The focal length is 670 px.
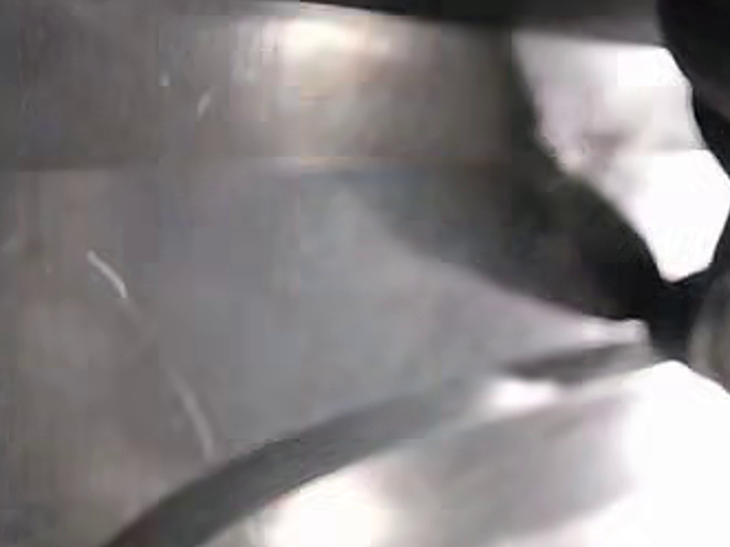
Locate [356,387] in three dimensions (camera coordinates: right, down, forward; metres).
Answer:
(-0.001, 0.014, 0.084)

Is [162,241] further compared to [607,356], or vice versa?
[607,356]

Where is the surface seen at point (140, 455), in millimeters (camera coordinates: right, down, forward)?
(-24, 20, 77)

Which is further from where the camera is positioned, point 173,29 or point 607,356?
point 607,356

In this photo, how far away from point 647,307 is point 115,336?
0.239ft

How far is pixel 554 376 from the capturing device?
3.67 inches

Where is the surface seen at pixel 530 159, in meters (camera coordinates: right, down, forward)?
(0.023, -0.016, 0.089)

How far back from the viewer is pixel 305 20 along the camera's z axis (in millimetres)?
77

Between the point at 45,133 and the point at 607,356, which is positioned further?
the point at 607,356

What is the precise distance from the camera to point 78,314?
0.076m

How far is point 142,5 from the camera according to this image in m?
0.072

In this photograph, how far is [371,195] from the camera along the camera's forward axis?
83 millimetres

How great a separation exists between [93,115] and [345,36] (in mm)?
28

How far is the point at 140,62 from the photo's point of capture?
0.239ft

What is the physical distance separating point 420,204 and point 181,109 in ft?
0.097

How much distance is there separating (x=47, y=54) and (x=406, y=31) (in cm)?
3.8

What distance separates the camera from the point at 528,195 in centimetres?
9.0

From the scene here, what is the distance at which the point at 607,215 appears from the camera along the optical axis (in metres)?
0.093

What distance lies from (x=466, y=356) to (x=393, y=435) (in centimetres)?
1.4

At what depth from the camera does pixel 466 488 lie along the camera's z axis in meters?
0.088
